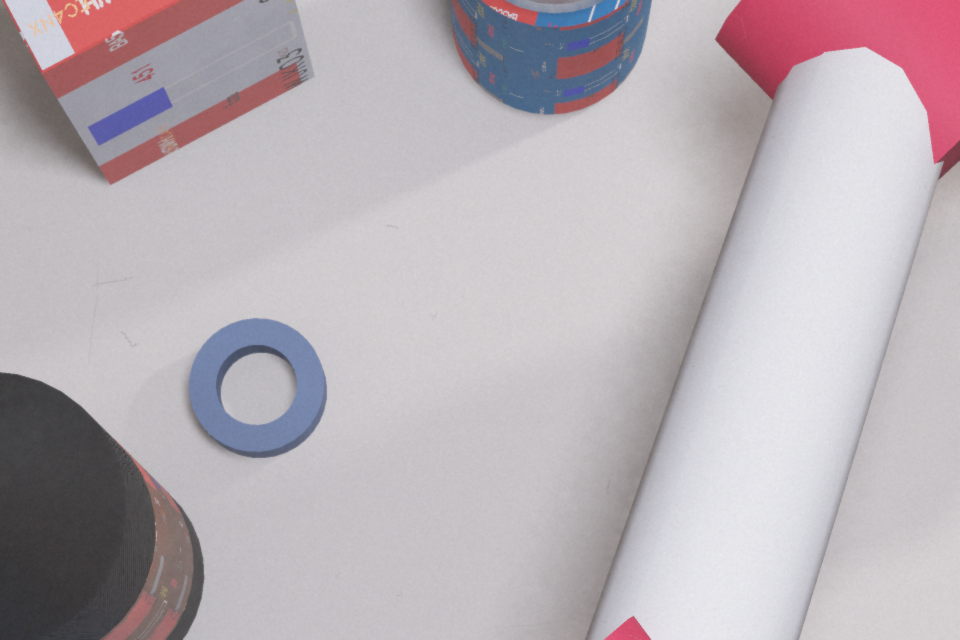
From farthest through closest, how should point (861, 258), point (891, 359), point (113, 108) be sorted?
point (891, 359), point (113, 108), point (861, 258)

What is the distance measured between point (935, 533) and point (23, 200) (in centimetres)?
39.1

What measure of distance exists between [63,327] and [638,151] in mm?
243

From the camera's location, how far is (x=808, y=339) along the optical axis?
829 millimetres

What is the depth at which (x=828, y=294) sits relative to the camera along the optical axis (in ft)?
2.749

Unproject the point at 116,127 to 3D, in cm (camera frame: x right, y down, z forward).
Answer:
(-13.9, -7.4, 106.5)

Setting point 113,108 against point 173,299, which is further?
point 173,299

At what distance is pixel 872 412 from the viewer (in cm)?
111.3

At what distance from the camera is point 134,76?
1020 millimetres

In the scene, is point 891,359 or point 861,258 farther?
point 891,359

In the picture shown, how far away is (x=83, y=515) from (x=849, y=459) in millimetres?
234

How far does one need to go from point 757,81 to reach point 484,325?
234 millimetres

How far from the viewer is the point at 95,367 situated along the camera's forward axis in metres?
1.119

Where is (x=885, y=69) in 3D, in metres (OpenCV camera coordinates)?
(0.129, -0.079, 0.883)

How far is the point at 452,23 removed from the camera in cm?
111.7

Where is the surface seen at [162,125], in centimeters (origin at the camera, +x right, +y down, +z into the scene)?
(-12.5, -7.6, 109.3)

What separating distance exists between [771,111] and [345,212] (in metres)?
0.274

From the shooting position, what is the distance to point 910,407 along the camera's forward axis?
3.652 ft

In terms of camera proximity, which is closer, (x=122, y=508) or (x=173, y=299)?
(x=122, y=508)

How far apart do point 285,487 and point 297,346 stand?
57 millimetres

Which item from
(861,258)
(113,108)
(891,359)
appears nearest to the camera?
(861,258)

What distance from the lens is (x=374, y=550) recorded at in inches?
43.50

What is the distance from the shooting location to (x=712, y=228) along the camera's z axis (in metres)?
1.127
